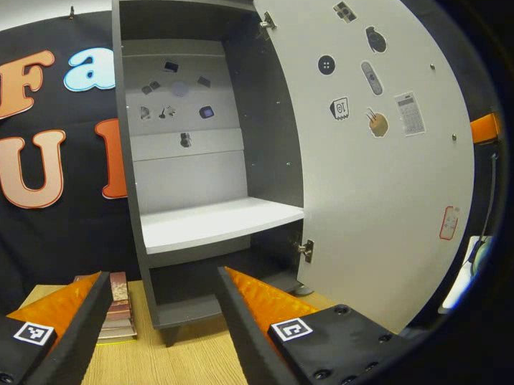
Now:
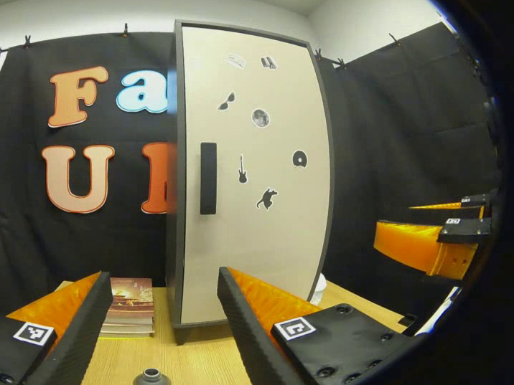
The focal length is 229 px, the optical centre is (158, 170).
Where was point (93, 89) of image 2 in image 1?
[39, 74]
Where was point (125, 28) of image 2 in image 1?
[72, 11]
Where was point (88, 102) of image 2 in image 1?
[34, 88]
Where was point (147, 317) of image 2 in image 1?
[123, 319]
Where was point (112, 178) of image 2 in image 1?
[66, 164]
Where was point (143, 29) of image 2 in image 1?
[90, 9]
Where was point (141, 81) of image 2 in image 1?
[89, 59]
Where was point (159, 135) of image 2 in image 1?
[111, 111]
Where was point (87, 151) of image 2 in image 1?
[36, 139]
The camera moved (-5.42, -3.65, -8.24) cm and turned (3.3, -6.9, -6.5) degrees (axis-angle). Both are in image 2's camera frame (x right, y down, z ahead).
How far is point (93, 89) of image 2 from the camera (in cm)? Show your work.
Match in image 1: (39, 74)
Lens distortion: too large to triangulate
Depth by eye ≈ 93.4 cm
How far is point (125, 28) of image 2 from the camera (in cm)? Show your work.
Match in image 1: (72, 11)
Lens distortion: too large to triangulate
Depth by eye ≈ 97.7 cm
